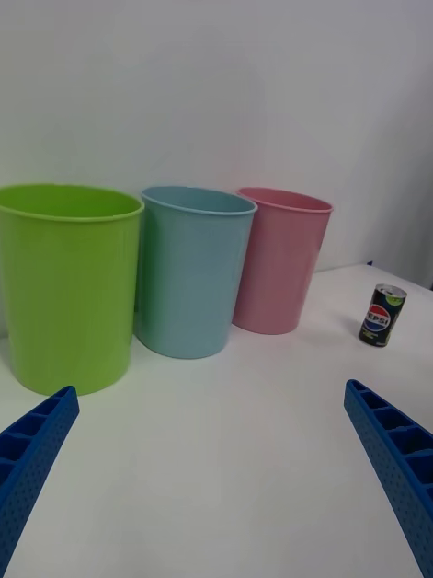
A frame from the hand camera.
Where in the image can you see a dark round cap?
Can't see any dark round cap.

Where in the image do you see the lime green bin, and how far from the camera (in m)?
[62, 282], 0.365m

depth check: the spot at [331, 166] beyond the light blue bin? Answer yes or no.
Yes.

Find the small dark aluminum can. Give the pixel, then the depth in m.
[382, 316], 0.620m

